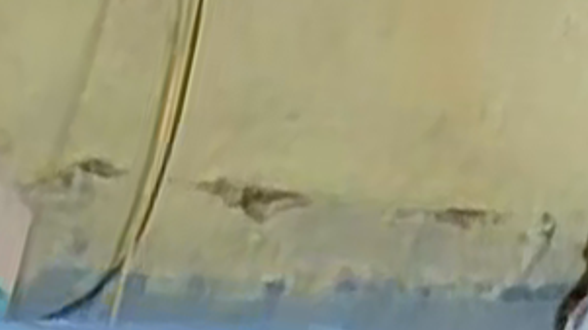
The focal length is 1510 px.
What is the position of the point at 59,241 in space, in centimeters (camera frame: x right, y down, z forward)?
(-43.3, 14.2, 285.8)

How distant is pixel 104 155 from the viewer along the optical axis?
2.925 meters

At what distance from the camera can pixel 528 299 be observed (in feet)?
9.557

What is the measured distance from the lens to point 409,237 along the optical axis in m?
2.951

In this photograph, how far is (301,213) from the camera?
292.1cm

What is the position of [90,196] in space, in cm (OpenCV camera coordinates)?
(-38.2, 5.9, 290.5)

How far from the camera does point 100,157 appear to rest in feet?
9.618

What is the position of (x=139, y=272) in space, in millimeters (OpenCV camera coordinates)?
(-283, 199, 2826)

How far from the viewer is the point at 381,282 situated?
2.941 metres

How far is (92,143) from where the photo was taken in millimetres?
2898

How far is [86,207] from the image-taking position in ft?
9.405

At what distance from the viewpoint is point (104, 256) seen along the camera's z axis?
2.808 m

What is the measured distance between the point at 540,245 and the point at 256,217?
554 millimetres
